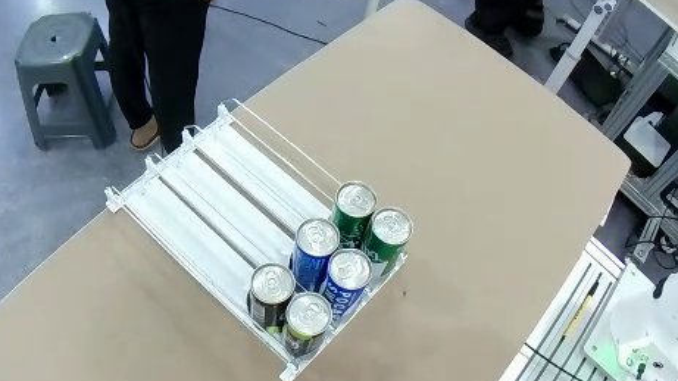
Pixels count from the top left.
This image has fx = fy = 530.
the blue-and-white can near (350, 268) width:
4.3 centimetres.
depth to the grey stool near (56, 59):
146.4 centimetres.
